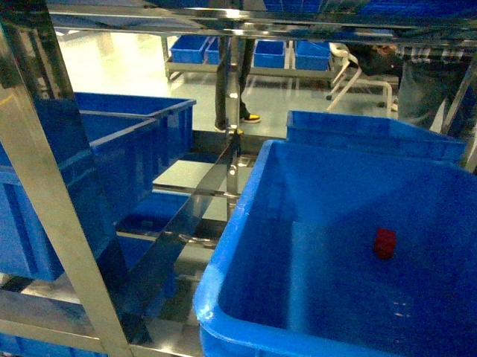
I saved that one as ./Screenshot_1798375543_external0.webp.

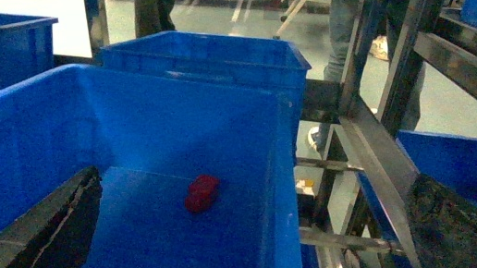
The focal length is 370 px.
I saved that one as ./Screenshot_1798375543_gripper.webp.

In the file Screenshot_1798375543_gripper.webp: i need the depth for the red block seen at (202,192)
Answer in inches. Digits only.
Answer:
19.5
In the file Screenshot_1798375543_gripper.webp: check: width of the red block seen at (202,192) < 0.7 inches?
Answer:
no
